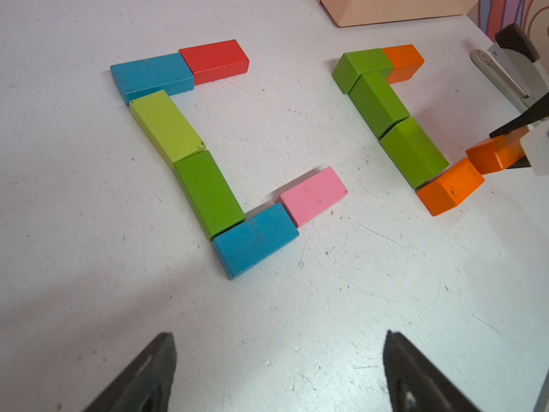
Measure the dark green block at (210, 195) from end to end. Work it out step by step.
Real span: about 6.1 cm
Endpoints: (190, 155), (227, 229)
Span in the image = sqrt((227 - 190)^2 + (229 - 155)^2) = 83 px
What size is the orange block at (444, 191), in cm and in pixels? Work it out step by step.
Real span: about 6.4 cm
Endpoints: (425, 205), (477, 170)
Span in the image = sqrt((477 - 425)^2 + (205 - 170)^2) = 63 px
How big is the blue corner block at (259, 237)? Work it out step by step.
Real span: about 6.0 cm
Endpoints: (220, 260), (291, 219)
Span in the image = sqrt((291 - 220)^2 + (260 - 219)^2) = 82 px
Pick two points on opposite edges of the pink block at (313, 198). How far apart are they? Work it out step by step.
Real span: about 2.8 cm
Endpoints: (302, 182), (322, 211)
Span in the image = sqrt((322 - 302)^2 + (211 - 182)^2) = 35 px
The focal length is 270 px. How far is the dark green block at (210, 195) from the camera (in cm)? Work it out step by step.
Distance = focal length * real span / span in the image = 270 * 6.1 / 83 = 19.8 cm
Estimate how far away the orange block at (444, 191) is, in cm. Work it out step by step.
Distance = focal length * real span / span in the image = 270 * 6.4 / 63 = 27.4 cm
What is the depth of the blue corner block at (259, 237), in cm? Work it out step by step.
Distance = focal length * real span / span in the image = 270 * 6.0 / 82 = 19.8 cm
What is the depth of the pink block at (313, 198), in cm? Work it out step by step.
Distance = focal length * real span / span in the image = 270 * 2.8 / 35 = 21.6 cm
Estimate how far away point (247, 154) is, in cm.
24.4
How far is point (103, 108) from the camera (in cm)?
22.1
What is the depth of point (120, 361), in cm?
15.9
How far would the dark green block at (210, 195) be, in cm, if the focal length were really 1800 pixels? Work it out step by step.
Distance = focal length * real span / span in the image = 1800 * 6.1 / 83 = 132.3 cm
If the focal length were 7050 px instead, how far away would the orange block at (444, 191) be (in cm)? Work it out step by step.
Distance = focal length * real span / span in the image = 7050 * 6.4 / 63 = 716.2 cm
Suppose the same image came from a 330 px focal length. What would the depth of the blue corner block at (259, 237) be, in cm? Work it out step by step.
Distance = focal length * real span / span in the image = 330 * 6.0 / 82 = 24.1 cm
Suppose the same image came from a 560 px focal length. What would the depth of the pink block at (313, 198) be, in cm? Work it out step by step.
Distance = focal length * real span / span in the image = 560 * 2.8 / 35 = 44.8 cm
